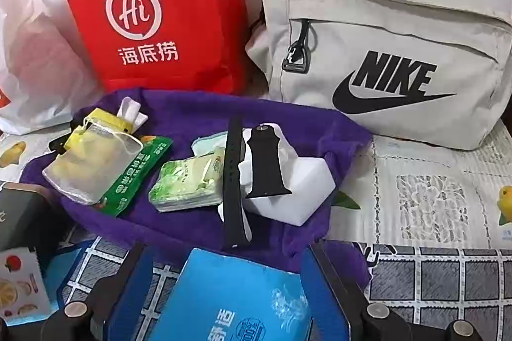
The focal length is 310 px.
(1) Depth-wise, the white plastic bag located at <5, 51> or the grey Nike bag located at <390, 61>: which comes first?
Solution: The grey Nike bag.
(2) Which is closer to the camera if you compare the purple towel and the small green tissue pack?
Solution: The purple towel.
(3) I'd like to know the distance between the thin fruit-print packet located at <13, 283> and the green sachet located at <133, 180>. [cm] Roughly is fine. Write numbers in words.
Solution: Nineteen centimetres.
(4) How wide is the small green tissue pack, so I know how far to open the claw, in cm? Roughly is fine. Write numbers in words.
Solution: Five centimetres.
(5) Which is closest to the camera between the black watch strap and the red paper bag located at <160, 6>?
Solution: The black watch strap.
